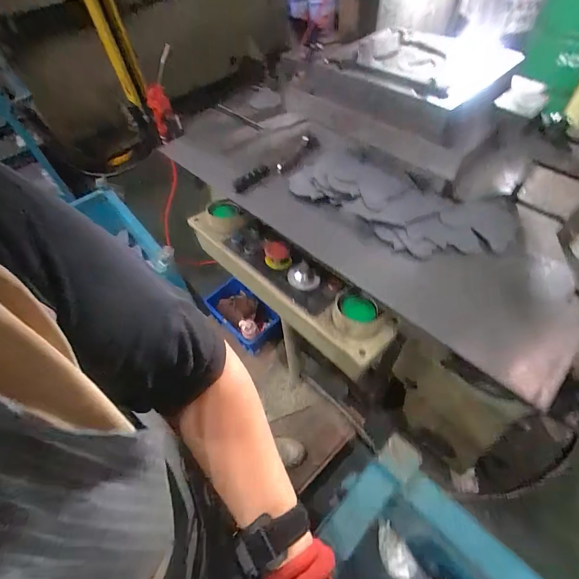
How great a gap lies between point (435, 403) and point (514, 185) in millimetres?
607

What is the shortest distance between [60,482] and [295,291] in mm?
550

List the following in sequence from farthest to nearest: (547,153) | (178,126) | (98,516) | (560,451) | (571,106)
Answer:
(571,106)
(560,451)
(178,126)
(547,153)
(98,516)

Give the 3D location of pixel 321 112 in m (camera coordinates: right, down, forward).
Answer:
(0.081, -0.439, 0.796)

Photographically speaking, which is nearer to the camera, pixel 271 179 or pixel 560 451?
pixel 271 179

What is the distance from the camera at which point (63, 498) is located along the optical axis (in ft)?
0.534

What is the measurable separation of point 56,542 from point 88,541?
0.016 m

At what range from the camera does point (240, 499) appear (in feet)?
0.915

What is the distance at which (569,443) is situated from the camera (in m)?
1.088

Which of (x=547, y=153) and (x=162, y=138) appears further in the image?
(x=162, y=138)

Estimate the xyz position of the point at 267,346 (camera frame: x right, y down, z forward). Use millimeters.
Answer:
(-95, 248, 1407)

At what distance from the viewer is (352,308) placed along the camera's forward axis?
2.063ft

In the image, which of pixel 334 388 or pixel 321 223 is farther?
pixel 334 388

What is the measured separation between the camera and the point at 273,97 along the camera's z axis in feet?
3.440

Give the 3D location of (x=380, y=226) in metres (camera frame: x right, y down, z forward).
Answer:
(0.182, -0.127, 0.647)

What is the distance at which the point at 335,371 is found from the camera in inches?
50.36

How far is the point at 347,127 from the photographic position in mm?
777

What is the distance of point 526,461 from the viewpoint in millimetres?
1147

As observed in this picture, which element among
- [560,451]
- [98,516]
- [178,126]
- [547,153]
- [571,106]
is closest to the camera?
[98,516]

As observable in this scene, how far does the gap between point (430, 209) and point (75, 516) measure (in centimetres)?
67.9

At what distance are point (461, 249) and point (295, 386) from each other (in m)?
0.873

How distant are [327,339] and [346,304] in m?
0.078

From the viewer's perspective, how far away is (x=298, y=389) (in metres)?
1.278
